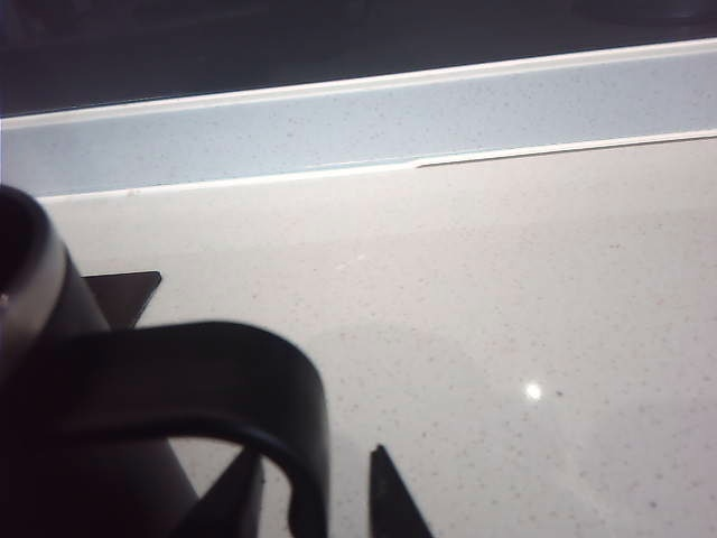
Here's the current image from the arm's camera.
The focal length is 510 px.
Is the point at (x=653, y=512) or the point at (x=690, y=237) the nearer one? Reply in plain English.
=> The point at (x=653, y=512).
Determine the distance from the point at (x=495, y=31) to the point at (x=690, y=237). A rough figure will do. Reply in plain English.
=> That's roughly 16 cm.
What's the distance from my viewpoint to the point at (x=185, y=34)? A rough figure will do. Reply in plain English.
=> Close to 31 cm.
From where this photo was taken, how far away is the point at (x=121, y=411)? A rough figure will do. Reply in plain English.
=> Close to 6 cm.
